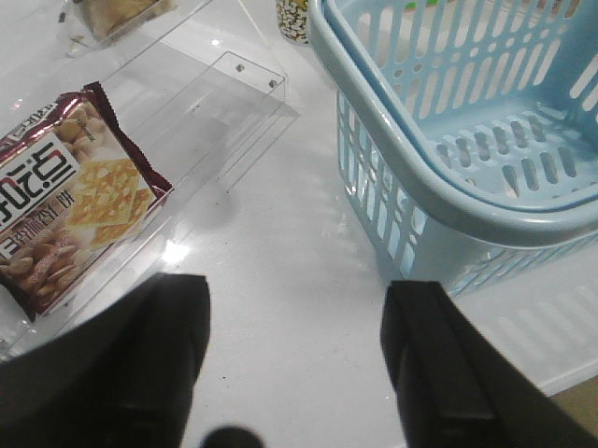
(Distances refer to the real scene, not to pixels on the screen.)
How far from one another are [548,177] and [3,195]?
450mm

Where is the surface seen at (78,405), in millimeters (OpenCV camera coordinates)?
(-33, 31, 70)

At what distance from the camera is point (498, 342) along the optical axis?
14.16 inches

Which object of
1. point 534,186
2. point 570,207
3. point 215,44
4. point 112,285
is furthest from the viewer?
point 215,44

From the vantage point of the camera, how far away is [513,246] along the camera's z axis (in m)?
0.213

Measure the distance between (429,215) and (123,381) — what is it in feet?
0.575

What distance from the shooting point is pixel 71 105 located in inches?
12.78

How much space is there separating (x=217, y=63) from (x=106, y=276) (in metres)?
0.284

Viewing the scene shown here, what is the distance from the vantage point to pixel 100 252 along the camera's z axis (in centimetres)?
37.1

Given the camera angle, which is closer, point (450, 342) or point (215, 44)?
point (450, 342)

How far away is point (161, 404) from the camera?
7.5 centimetres

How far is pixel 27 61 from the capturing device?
53.5 cm

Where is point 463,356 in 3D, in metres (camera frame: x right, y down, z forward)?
(0.030, 0.028, 0.085)

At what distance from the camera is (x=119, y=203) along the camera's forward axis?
0.371m

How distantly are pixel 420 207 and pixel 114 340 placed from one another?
0.174 meters

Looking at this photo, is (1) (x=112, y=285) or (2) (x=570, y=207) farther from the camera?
(1) (x=112, y=285)

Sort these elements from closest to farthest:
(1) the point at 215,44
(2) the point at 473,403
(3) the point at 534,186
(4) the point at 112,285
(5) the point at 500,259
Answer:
1. (2) the point at 473,403
2. (5) the point at 500,259
3. (4) the point at 112,285
4. (3) the point at 534,186
5. (1) the point at 215,44

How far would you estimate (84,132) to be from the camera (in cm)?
33.2

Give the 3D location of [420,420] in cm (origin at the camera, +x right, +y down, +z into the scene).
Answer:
(2.2, 3.9, 8.3)

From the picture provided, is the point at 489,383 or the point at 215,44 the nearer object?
the point at 489,383

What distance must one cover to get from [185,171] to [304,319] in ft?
0.624

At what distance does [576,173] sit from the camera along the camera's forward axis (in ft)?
1.452

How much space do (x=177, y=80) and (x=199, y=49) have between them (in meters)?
0.058
